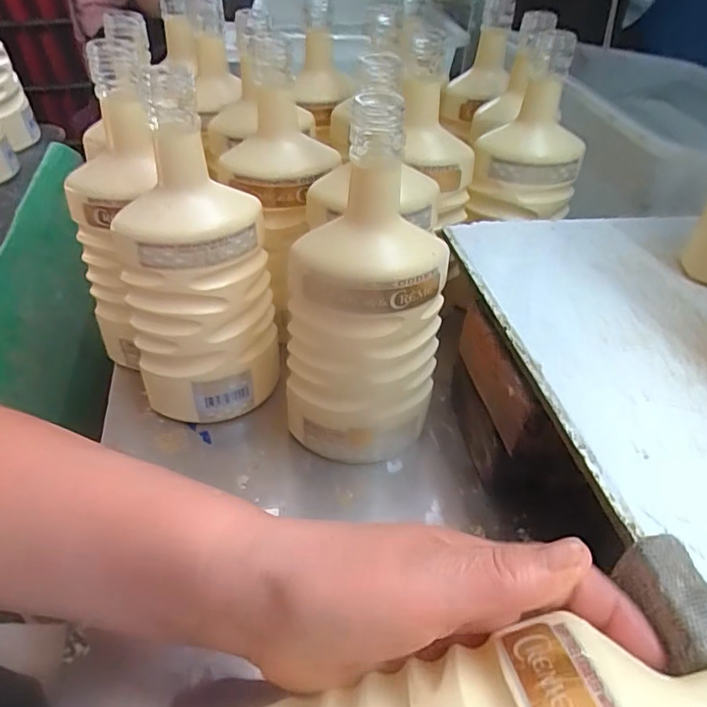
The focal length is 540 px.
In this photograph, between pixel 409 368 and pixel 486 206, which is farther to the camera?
pixel 486 206

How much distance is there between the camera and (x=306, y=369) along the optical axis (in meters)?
0.376

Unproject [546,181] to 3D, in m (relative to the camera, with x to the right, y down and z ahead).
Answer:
(0.167, -0.149, 0.465)

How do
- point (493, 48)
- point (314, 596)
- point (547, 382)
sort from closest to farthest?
1. point (314, 596)
2. point (547, 382)
3. point (493, 48)

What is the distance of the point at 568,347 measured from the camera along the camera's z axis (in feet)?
1.126

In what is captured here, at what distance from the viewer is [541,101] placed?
1.472 feet

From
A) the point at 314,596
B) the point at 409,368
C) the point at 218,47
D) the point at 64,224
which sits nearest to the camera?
the point at 314,596

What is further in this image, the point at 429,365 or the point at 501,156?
the point at 501,156

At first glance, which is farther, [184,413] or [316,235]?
[184,413]

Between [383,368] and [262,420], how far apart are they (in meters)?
0.135

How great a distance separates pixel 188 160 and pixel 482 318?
0.222 metres

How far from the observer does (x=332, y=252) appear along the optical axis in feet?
1.061

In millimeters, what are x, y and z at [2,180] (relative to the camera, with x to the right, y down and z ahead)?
(-450, -222, 688)

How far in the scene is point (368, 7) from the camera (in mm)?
921

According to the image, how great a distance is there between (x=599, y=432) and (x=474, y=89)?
447 millimetres

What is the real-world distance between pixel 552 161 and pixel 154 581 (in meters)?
0.439

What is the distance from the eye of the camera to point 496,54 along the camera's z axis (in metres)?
0.543

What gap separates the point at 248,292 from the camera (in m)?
0.391

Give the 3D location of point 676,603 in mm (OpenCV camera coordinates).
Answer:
(115, 89, 192)

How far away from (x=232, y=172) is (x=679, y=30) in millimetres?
1031

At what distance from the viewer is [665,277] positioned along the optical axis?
1.355 feet

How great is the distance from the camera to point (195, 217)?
0.335m

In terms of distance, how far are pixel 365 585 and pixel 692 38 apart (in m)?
1.282
